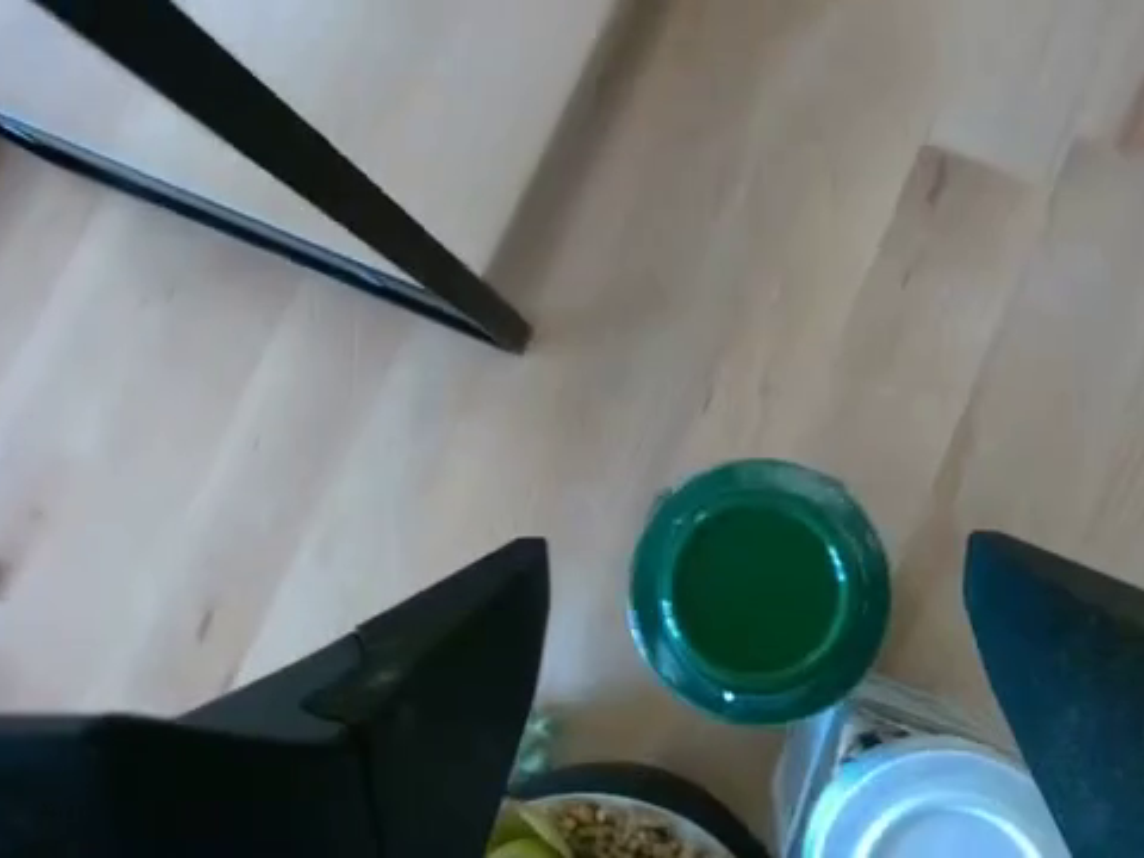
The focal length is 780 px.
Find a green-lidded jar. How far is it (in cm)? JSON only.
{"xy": [761, 589], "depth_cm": 12.9}
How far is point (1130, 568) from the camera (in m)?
0.225
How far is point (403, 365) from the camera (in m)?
0.255
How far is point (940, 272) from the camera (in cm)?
24.4
